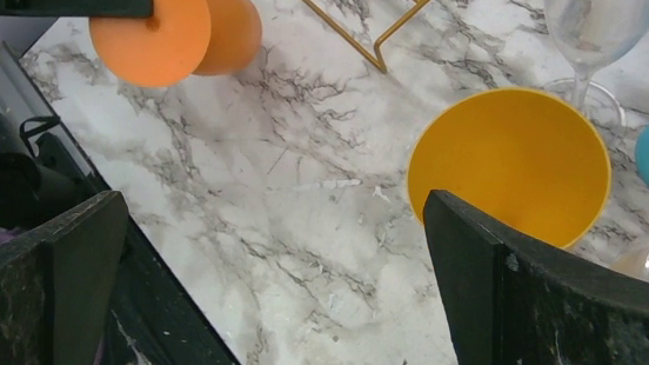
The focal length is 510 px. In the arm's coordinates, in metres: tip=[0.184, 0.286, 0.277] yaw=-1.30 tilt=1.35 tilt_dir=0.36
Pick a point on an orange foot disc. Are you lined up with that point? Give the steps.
Orange foot disc: pixel (151, 51)
Where the gripper would land, going straight down: (419, 313)
Offset right in the picture ≈ -0.114 m
Offset up in the picture ≈ 0.132 m
Picture right, in the arm's axes = (cos(yaw), sin(yaw)) = (cos(-1.30), sin(-1.30)) = (0.267, -0.964)
Picture up, in the arm's axes = (-sin(yaw), cos(yaw)) = (0.964, 0.267)
Move = offset right · picture right + offset up · picture up = -0.114 · (0.267, -0.964) + 0.132 · (0.964, 0.267) = (0.097, 0.145) m
Goal = tip + move = (0.184, 0.286) + (0.097, 0.145) = (0.281, 0.431) m
Length of the move = √(0.097² + 0.145²) = 0.174 m
Lined up (within 0.02 m)? 0.174 ≥ 0.02, so no
